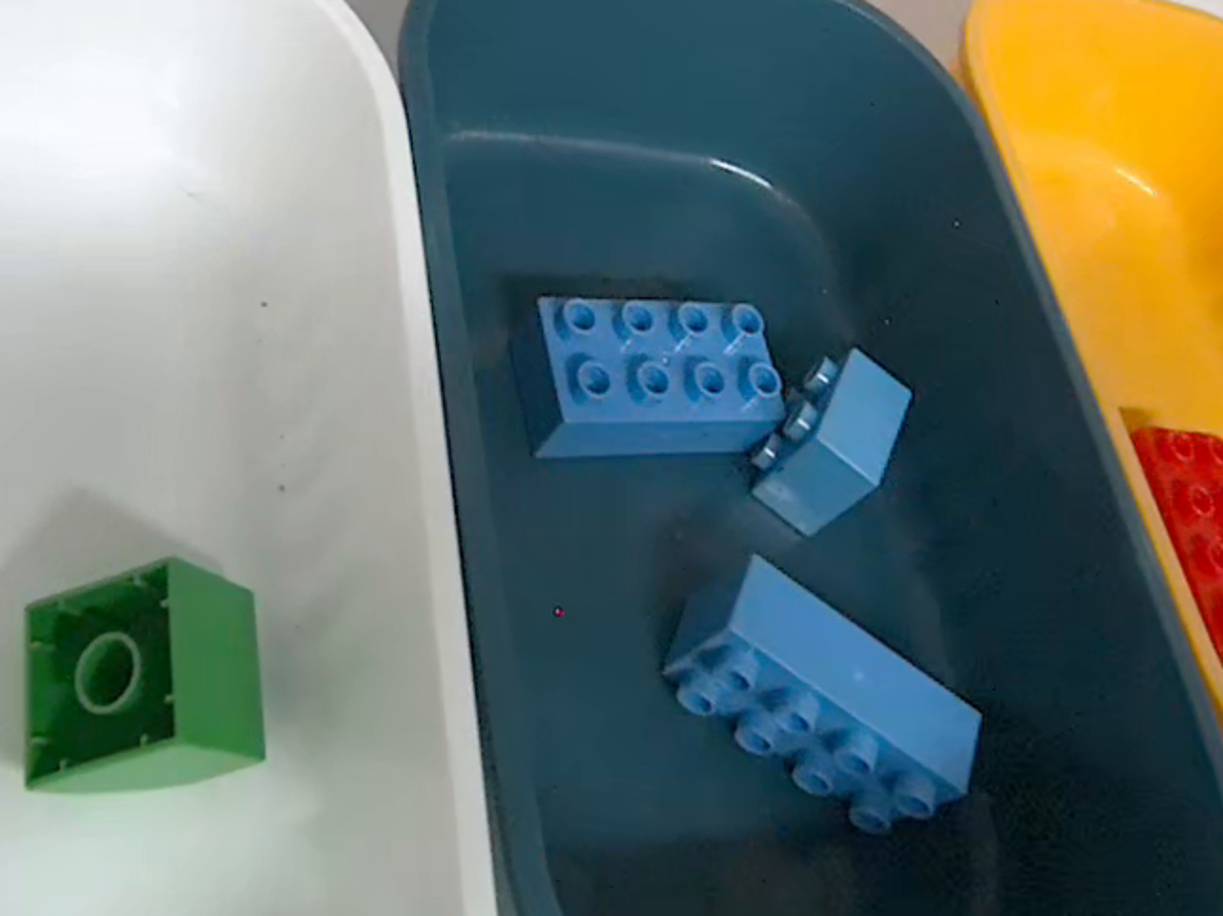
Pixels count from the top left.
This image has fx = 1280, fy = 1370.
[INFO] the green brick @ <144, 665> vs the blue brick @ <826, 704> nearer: the green brick
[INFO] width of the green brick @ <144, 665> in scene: 4.1 cm
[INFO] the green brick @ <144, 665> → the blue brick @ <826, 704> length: 14.1 cm
